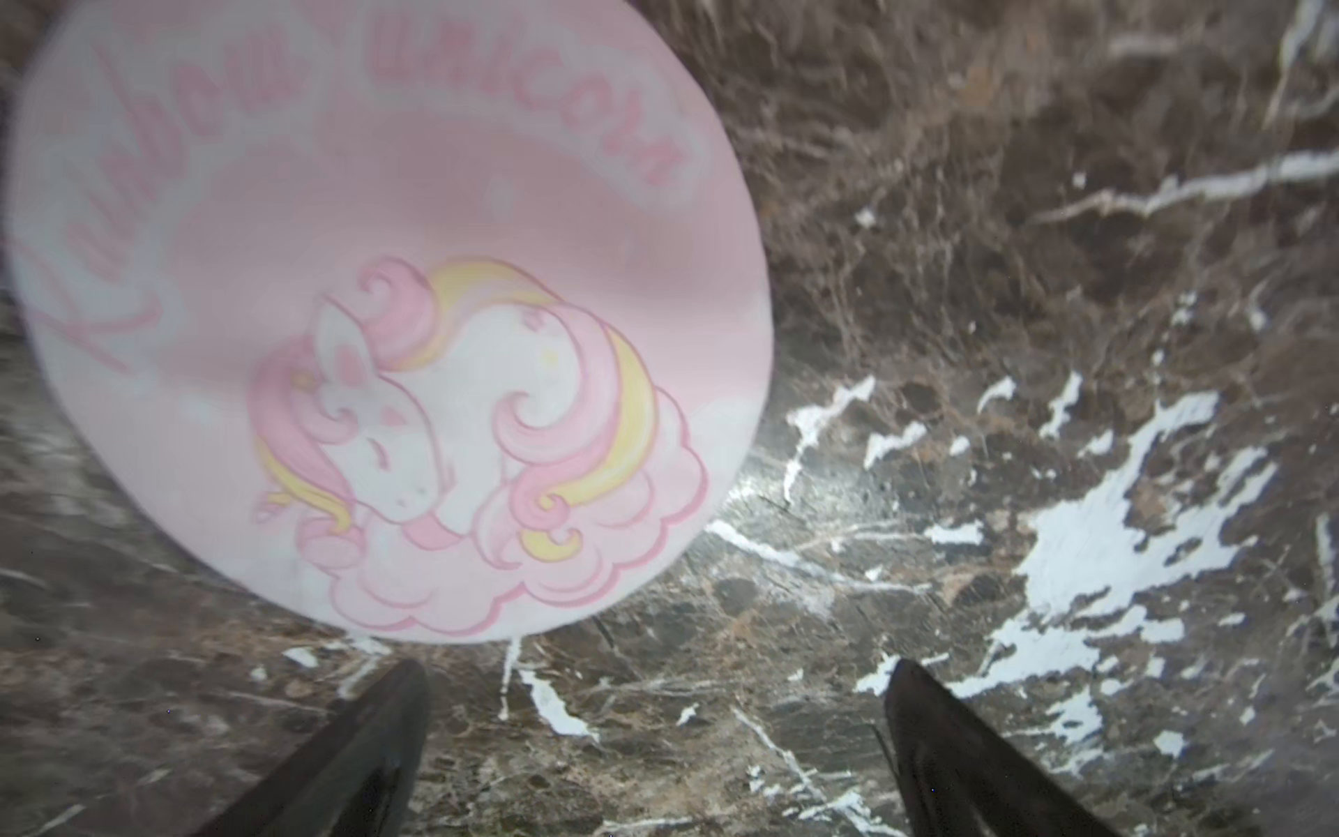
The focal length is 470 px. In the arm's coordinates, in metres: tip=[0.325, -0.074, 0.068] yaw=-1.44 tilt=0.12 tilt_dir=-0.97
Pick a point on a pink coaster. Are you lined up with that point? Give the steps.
Pink coaster: at (388, 251)
Going straight down, the gripper lands at: (638, 511)
Gap right in the image ≈ -0.058 m
Gap up in the image ≈ 0.074 m
Image right, in the arm's axes = (cos(yaw), sin(yaw)) = (cos(-1.44), sin(-1.44)) = (0.130, -0.991)
Image up, in the arm's axes = (-sin(yaw), cos(yaw)) = (0.991, 0.130)
Move = gap right × image right + gap up × image up = -0.058 × (0.130, -0.991) + 0.074 × (0.991, 0.130) = (0.066, 0.067) m
New position = tip + move = (0.325, -0.074) + (0.066, 0.067) = (0.391, -0.007) m
Distance to move = √(0.066² + 0.067²) = 0.094 m
Lined up (within 0.02 m)? 0.094 ≥ 0.02, so no
